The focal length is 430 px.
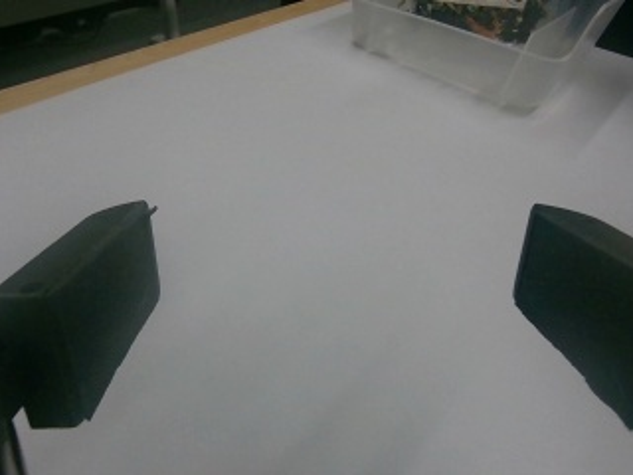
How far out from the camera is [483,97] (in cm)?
41.4

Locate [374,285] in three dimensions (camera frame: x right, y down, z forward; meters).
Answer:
(0.034, 0.028, 0.249)

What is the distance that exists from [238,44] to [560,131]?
0.331 metres

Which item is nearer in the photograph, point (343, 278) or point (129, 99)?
point (343, 278)

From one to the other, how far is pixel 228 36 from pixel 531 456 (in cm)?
47.2

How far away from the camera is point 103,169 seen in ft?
0.979

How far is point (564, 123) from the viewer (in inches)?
15.78

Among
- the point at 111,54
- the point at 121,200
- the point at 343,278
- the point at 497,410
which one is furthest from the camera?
the point at 111,54

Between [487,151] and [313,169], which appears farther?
[487,151]

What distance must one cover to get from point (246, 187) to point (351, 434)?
176mm

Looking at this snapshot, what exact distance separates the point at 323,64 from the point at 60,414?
16.94 inches

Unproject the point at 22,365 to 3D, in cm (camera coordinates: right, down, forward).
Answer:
(-4.4, 1.9, 6.4)

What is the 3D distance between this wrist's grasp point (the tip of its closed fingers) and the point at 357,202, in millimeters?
193

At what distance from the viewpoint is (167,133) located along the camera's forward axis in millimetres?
335

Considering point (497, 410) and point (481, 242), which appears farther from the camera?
point (481, 242)

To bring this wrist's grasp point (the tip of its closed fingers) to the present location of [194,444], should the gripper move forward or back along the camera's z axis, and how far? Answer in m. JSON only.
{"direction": "forward", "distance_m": 0.073}

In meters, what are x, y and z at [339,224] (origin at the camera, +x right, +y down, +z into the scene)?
(0.015, -0.008, 0.281)

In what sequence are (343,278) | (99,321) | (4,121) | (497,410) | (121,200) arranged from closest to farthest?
(99,321) < (497,410) < (343,278) < (121,200) < (4,121)

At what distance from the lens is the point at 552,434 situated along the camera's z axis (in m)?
0.198

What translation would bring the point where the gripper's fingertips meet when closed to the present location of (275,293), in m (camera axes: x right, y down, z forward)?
(-0.025, 0.036, 0.131)

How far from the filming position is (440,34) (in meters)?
0.404

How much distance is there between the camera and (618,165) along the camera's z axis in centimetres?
36.0

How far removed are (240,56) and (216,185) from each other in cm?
20.6

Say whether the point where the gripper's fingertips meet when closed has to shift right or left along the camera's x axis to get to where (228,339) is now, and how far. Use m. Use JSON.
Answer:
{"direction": "left", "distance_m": 0.047}

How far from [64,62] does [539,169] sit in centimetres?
193.6

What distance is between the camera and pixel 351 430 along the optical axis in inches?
7.53

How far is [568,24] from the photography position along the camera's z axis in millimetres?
438
